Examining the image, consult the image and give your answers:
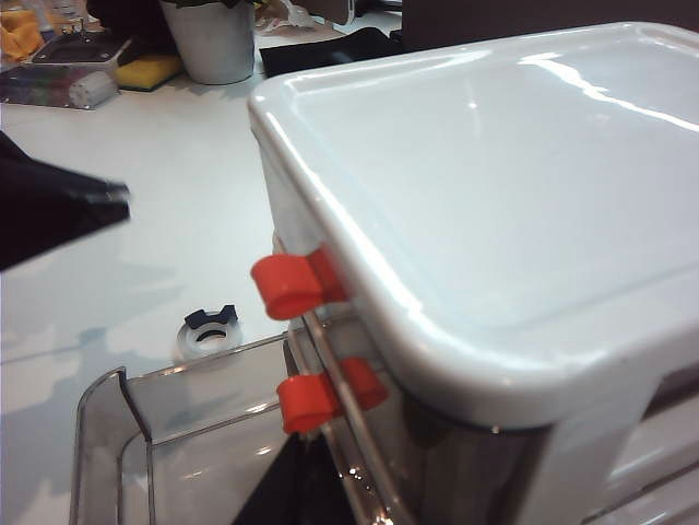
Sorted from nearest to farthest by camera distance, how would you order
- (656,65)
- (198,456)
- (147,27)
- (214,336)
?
(656,65)
(198,456)
(214,336)
(147,27)

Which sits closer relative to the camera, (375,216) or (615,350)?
(615,350)

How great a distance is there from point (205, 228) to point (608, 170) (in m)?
0.470

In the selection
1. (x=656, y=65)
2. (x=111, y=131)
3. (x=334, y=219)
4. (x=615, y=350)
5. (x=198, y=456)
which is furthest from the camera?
(x=111, y=131)

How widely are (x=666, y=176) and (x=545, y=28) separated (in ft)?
1.993

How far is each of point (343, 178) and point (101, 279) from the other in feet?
1.428

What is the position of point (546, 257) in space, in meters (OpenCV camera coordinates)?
(0.033, -0.001, 0.087)

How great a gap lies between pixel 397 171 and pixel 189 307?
36.4 centimetres

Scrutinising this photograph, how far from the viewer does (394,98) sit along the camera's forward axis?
14.3 centimetres

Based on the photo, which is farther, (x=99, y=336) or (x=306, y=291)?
(x=99, y=336)

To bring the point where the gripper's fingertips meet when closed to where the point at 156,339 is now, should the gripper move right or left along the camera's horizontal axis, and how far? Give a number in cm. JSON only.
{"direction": "left", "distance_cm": 15.4}

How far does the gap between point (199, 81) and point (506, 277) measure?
891mm

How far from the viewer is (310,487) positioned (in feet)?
0.284

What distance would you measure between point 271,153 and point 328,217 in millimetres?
37

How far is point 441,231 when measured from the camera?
94 millimetres

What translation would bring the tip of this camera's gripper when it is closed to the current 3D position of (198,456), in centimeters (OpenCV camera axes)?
(-9.0, 8.6, 21.9)

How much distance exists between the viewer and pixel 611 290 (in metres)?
0.080

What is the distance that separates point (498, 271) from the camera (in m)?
0.085

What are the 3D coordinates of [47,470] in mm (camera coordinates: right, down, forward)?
(-200, 136, 322)

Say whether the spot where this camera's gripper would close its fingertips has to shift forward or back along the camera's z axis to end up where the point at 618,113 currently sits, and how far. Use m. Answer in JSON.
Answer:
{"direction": "forward", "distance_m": 0.037}

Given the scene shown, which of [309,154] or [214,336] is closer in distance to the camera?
[309,154]

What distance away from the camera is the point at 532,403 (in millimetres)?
68

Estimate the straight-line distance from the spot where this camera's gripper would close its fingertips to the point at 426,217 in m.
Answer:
0.051

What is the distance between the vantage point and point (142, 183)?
0.607m

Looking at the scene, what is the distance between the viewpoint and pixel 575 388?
2.68 inches

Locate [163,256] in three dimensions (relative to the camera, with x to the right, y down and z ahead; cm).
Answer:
(-19.1, -0.4, 49.4)

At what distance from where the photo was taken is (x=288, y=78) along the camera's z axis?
0.487 ft
